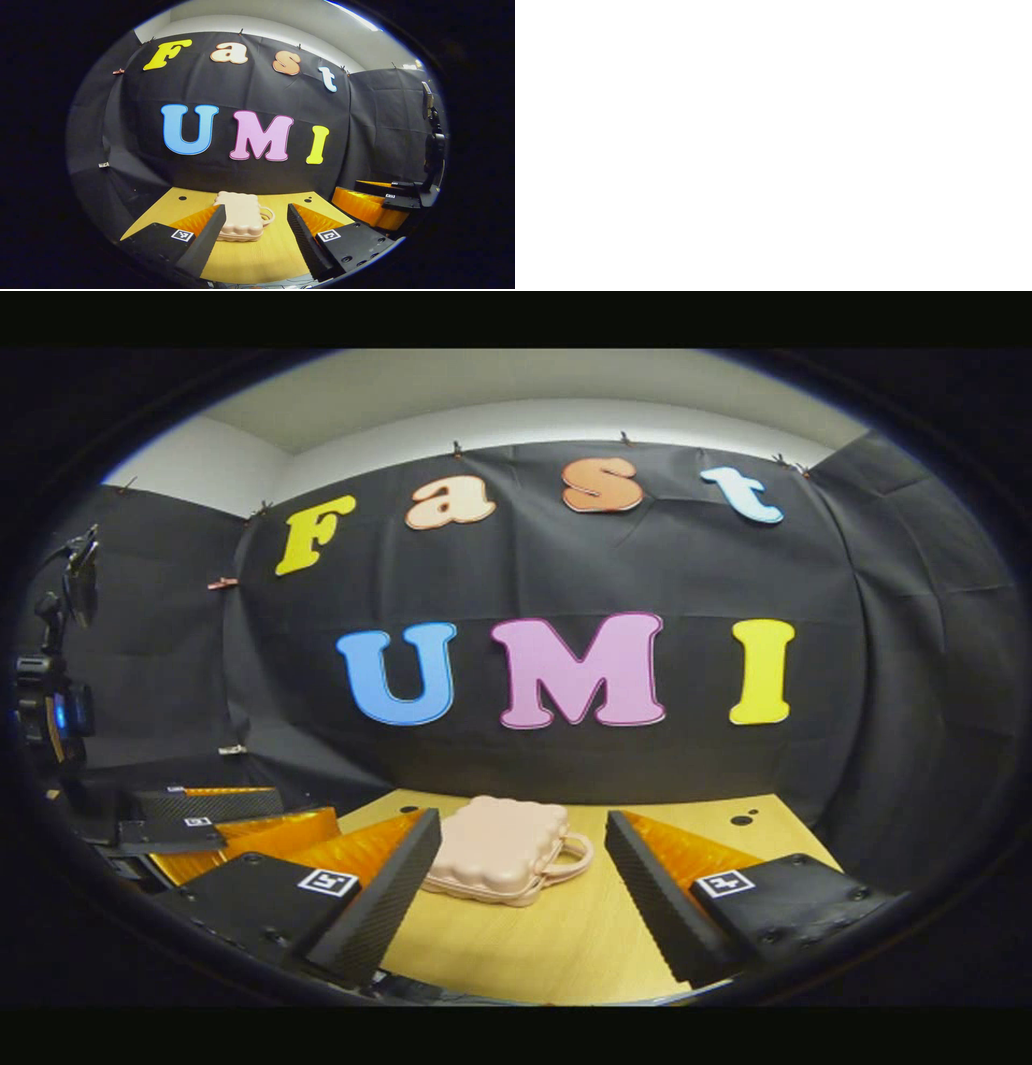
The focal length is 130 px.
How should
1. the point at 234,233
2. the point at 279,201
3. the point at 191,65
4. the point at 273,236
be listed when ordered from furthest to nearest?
1. the point at 279,201
2. the point at 191,65
3. the point at 273,236
4. the point at 234,233

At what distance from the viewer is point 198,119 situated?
61.6 cm

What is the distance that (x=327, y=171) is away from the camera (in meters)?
0.86

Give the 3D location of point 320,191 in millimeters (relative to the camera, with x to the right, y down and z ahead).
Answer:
(527, 412, 913)

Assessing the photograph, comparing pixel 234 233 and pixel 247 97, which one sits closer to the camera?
pixel 234 233

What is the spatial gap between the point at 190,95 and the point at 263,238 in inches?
35.00

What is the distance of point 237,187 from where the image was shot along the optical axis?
795 mm

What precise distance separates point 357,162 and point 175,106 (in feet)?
4.39

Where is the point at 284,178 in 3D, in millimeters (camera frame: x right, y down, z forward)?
(187, 235, 819)

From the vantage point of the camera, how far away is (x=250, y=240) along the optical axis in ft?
1.31

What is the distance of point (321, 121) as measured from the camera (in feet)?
2.52

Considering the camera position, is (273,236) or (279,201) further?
(279,201)

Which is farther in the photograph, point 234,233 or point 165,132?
point 165,132

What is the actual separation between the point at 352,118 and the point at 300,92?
1.768 feet

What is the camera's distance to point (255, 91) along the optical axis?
66.3 cm

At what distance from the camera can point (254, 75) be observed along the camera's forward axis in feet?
2.13

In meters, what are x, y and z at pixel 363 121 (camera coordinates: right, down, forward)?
(0.896, -0.248, 0.787)

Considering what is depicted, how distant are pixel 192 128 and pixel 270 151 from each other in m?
0.46

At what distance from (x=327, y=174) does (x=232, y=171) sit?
70.1 centimetres

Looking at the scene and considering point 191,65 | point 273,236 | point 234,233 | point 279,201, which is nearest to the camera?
point 234,233

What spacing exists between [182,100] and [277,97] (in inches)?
21.16

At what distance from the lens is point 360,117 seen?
79.7cm

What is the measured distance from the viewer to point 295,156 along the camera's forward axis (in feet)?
2.55
